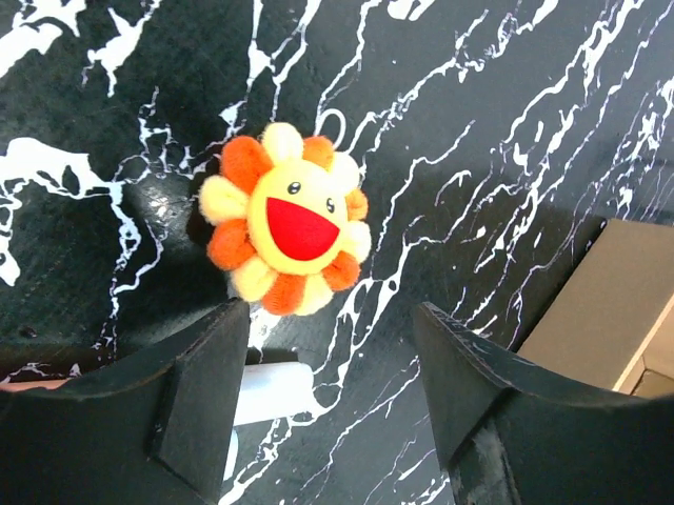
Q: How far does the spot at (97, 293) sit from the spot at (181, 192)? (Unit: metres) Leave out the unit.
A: 0.042
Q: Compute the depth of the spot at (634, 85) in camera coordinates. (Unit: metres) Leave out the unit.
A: 0.278
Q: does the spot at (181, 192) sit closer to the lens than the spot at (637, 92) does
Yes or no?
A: Yes
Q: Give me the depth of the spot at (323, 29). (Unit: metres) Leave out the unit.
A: 0.147
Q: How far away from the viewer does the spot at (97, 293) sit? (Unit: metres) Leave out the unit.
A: 0.130
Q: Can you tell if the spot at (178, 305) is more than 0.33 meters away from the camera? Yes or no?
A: No
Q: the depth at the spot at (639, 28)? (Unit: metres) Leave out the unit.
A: 0.262
